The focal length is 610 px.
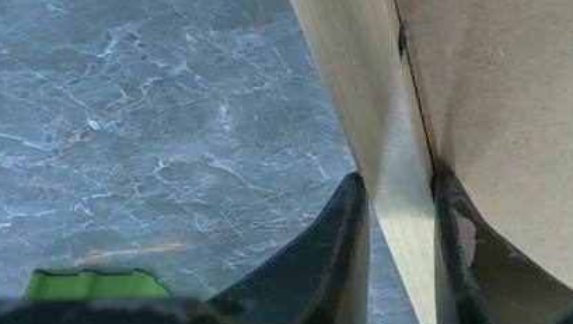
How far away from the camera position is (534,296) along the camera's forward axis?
7.4 cm

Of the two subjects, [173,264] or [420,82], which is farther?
[173,264]

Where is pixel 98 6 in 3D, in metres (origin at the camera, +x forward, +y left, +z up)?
(0.128, 0.037, 0.031)

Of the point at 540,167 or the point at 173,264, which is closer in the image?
the point at 540,167

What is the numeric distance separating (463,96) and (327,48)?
0.126 ft

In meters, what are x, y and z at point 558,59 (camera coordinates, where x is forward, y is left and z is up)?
(0.115, -0.055, 0.021)

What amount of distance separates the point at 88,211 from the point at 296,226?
0.213 feet

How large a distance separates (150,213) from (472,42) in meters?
0.121

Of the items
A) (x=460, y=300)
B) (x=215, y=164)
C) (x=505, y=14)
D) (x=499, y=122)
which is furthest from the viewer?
(x=215, y=164)

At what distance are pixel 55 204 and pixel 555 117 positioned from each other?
15.1cm

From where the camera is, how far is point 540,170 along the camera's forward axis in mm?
147

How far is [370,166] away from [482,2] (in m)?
0.044

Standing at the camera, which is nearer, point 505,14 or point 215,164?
point 505,14

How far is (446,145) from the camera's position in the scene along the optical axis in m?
0.144

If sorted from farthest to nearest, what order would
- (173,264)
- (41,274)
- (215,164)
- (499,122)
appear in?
(41,274)
(173,264)
(215,164)
(499,122)

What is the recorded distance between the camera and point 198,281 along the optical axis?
0.240 meters

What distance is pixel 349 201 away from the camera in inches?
4.66

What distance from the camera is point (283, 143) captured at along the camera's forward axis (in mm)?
157

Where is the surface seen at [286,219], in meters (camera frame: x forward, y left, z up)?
(0.190, -0.001, -0.017)

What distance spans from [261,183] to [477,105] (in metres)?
0.068

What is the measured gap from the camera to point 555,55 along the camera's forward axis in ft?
0.375

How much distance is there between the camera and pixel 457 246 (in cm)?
9.5

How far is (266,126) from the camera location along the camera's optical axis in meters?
0.152
